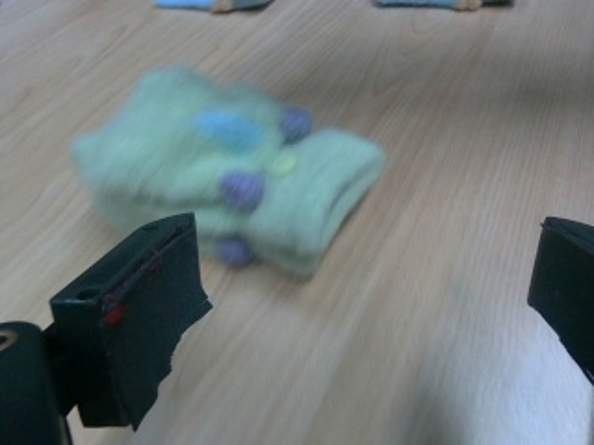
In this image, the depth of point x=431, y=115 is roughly 0.218 m.
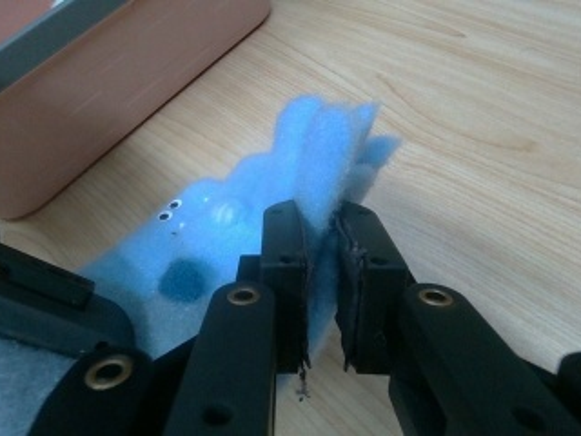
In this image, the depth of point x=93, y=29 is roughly 0.198 m.
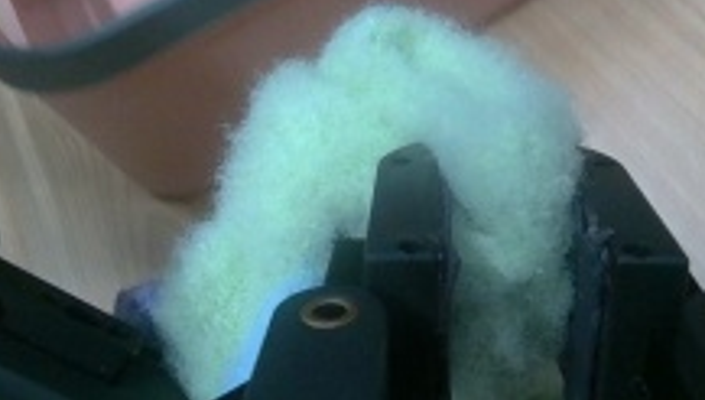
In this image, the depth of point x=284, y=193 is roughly 0.091 m.
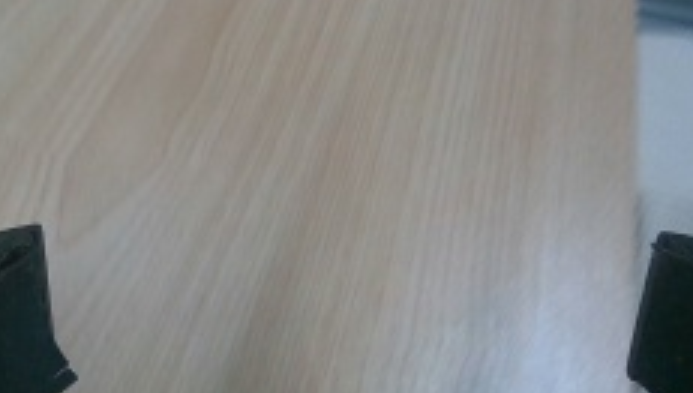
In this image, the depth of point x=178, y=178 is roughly 0.158 m.
